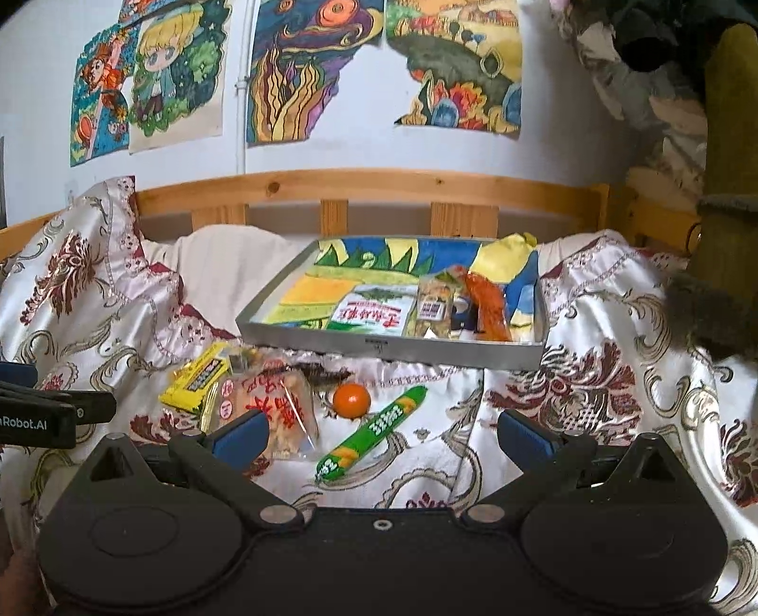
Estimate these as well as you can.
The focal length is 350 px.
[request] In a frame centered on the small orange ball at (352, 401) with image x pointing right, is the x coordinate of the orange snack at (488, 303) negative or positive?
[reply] Positive
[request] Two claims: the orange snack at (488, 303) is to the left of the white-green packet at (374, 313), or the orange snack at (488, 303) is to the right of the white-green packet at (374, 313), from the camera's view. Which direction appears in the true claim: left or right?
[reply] Right
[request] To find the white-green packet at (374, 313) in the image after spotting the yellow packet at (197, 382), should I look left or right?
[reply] Right
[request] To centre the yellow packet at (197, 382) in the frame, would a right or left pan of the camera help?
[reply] Left
